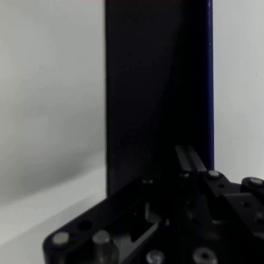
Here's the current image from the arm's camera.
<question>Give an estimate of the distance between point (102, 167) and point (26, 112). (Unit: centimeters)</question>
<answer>It comes to 5.2 cm.</answer>
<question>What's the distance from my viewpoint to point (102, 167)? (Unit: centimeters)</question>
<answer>Depth: 13.0 cm.</answer>
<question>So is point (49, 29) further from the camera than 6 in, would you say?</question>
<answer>nope</answer>
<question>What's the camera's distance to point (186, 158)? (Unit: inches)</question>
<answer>Looks like 5.7 in.</answer>
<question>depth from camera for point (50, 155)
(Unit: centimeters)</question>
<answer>The depth is 10.5 cm.</answer>
